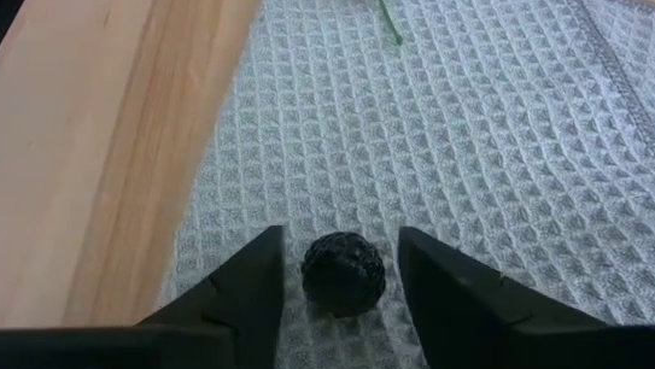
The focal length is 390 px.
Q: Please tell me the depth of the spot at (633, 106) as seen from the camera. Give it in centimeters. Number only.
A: 13.8
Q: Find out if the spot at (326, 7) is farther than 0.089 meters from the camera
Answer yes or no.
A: Yes
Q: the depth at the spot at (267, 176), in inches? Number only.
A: 4.9
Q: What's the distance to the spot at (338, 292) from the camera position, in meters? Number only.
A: 0.099
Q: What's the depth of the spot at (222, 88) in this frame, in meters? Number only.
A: 0.150
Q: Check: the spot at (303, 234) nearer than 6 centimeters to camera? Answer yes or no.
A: No
